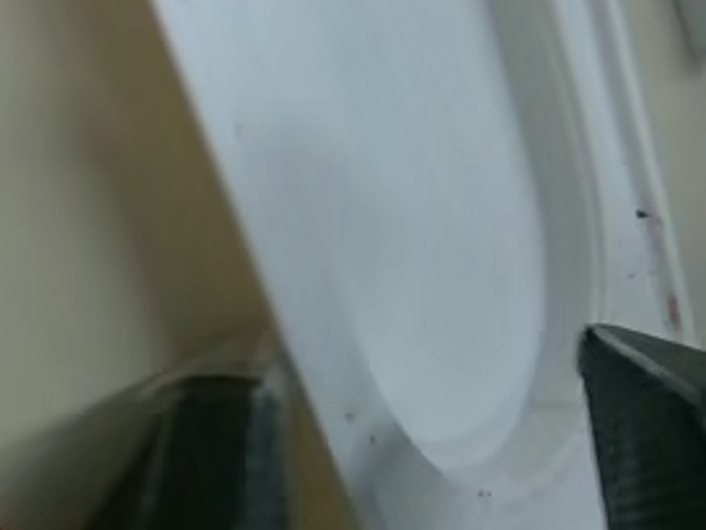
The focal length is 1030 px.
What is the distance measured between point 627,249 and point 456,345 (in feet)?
0.159

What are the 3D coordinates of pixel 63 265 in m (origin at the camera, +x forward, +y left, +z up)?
(0.086, 0.025, 0.000)

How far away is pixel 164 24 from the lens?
0.085 metres

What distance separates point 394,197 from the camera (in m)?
0.120

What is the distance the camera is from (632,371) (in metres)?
0.087

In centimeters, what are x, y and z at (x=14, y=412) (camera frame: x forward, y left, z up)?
(8.1, 2.7, -1.2)

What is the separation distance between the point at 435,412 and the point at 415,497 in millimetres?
16

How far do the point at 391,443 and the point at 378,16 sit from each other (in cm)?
5.0

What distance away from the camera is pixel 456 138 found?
0.133 m

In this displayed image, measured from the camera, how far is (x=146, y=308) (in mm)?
91

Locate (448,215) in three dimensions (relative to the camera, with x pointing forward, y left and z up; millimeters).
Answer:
(130, -12, 6)

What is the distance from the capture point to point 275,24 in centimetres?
10.3

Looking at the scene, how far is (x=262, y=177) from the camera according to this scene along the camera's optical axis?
0.098 metres

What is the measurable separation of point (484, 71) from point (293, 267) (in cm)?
5.2

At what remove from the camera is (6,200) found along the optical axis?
0.270 ft

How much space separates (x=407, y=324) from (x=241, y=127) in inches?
1.40

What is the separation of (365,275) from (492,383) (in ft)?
0.109

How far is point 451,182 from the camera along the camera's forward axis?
0.430 feet
